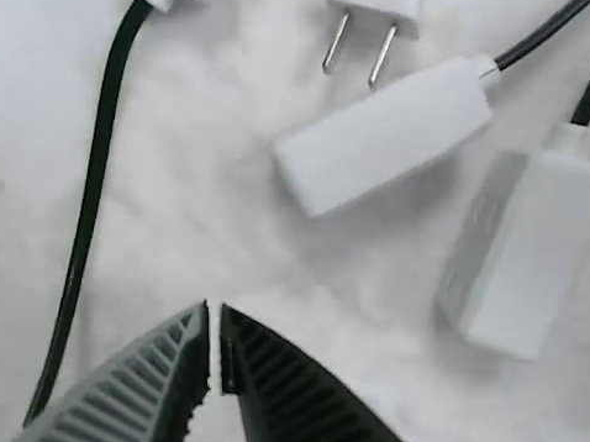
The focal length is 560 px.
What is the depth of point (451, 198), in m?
0.155
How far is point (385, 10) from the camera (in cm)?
13.4
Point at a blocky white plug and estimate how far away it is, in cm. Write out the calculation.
Pixel: (528, 231)
Edges: (478, 344), (575, 126)
Apparent size = sqrt((575 - 478)**2 + (344 - 126)**2) = 239 px
Physical size ~ 5.5 cm
Distance = focal length * physical size / apparent size = 560 * 5.5 / 239 = 12.9 cm
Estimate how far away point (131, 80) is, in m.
0.162
